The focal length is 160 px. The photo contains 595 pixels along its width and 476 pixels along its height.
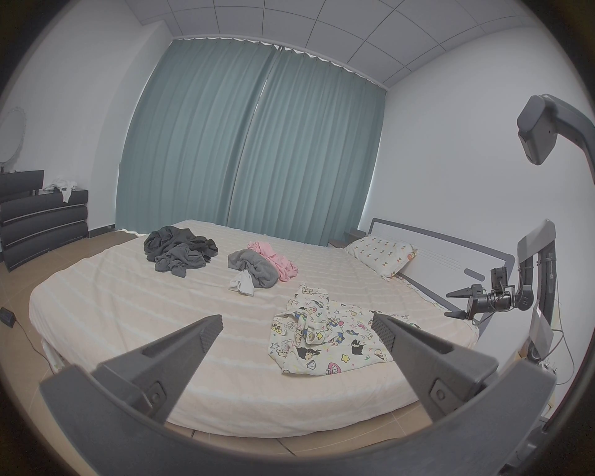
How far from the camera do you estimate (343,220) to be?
6.781 ft

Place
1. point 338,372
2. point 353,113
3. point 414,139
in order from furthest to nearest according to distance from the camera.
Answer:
point 353,113 > point 414,139 > point 338,372

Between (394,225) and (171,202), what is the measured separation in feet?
8.157

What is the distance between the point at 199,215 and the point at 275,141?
1.224m

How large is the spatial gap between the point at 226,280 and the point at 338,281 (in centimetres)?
59.8

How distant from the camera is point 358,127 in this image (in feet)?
5.884

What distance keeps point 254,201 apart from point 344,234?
1.221 m

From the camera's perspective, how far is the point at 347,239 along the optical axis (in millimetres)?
2061

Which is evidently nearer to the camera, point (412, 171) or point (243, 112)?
point (412, 171)

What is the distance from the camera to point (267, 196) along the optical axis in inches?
70.89

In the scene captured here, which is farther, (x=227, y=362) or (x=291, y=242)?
(x=291, y=242)

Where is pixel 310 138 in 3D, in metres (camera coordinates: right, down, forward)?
(0.171, -1.188, 1.728)

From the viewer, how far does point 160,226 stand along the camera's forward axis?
5.261 feet

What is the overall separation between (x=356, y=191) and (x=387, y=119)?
116.6 cm

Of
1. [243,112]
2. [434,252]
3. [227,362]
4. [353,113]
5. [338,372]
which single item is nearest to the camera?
[227,362]

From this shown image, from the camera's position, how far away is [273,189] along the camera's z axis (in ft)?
5.884

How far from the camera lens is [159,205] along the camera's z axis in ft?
5.060

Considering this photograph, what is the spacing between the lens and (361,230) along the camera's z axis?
2019 millimetres

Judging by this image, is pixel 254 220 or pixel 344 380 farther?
pixel 254 220

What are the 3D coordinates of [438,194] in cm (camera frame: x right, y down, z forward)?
(115.8, -35.4, 102.6)

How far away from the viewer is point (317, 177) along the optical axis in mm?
1855

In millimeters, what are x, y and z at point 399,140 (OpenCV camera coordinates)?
(1203, -1131, 1502)

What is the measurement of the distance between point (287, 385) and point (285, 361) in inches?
2.13
